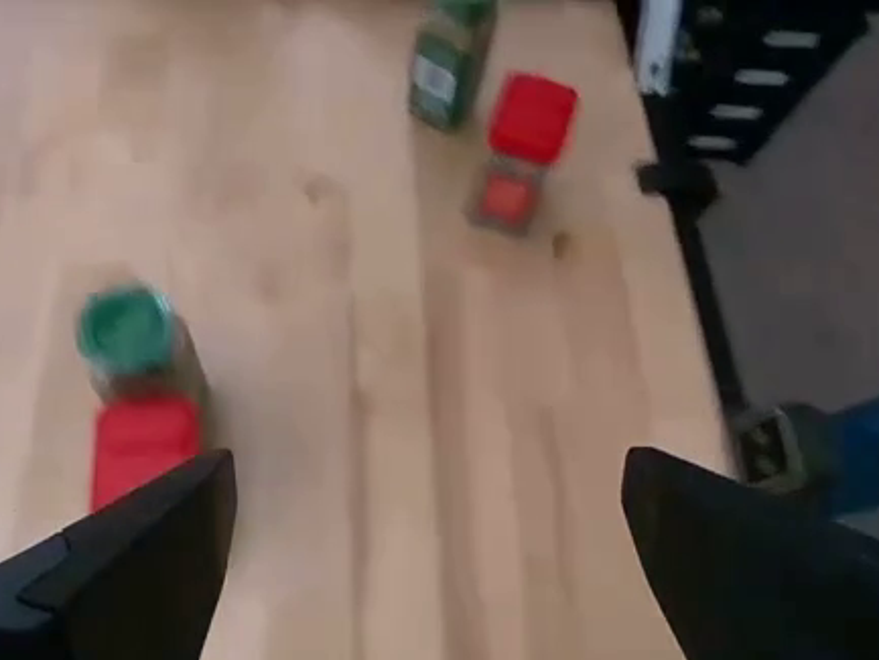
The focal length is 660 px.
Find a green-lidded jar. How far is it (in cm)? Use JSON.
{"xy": [453, 39], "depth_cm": 42.7}
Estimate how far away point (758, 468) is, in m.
0.372
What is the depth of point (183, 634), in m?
0.086
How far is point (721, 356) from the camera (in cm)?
43.3
